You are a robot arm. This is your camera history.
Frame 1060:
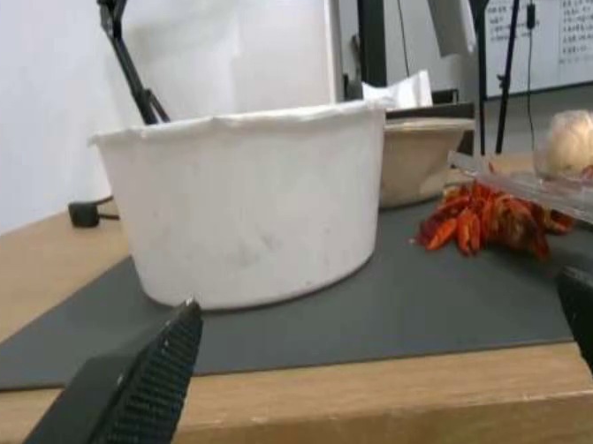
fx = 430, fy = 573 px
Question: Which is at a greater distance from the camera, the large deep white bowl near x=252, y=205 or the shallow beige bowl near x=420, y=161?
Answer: shallow beige bowl

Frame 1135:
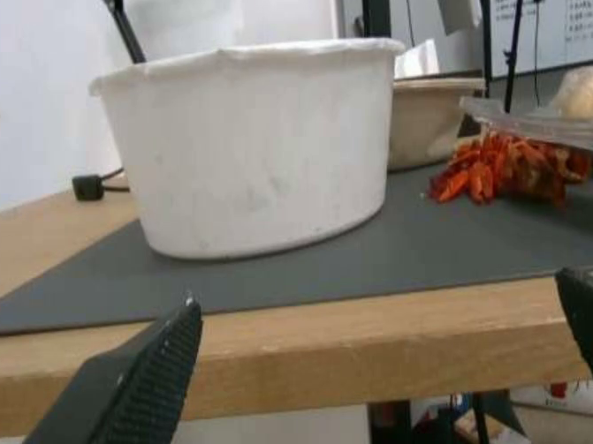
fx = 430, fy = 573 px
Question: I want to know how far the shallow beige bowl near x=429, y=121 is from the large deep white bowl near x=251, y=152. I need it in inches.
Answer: 10.4

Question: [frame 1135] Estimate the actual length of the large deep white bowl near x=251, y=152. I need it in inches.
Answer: 7.3

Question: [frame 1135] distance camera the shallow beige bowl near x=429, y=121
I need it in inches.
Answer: 18.1

